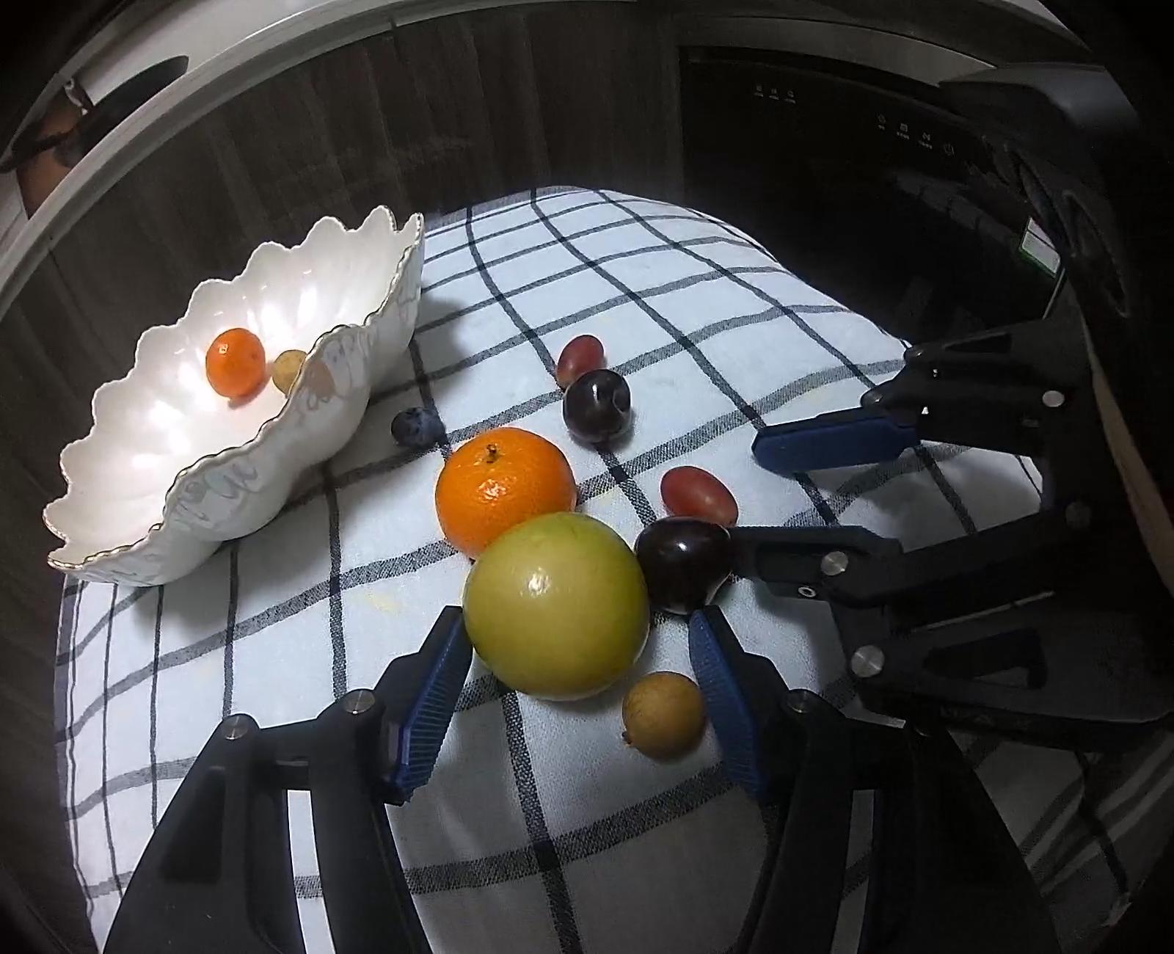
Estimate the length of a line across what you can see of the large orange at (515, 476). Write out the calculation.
True span: about 4.4 cm
Edges: (436, 515), (563, 454)
Apparent span = sqrt((563 - 436)^2 + (515 - 454)^2) = 141 px
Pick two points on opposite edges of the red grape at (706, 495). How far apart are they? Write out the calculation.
True span: about 2.6 cm
Edges: (659, 486), (737, 502)
Apparent span = sqrt((737 - 659)^2 + (502 - 486)^2) = 80 px
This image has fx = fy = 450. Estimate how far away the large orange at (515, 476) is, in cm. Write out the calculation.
Depth = focal length * true span / apparent span = 450 * 4.4 / 141 = 14.0 cm
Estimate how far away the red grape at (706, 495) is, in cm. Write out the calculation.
Depth = focal length * true span / apparent span = 450 * 2.6 / 80 = 14.6 cm
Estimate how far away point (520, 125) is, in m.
0.48
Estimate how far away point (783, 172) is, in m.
0.42
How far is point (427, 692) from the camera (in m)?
0.08
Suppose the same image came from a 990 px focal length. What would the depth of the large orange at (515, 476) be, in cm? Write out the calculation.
Depth = focal length * true span / apparent span = 990 * 4.4 / 141 = 30.9 cm
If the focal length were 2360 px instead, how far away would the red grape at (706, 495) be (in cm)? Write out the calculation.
Depth = focal length * true span / apparent span = 2360 * 2.6 / 80 = 76.7 cm
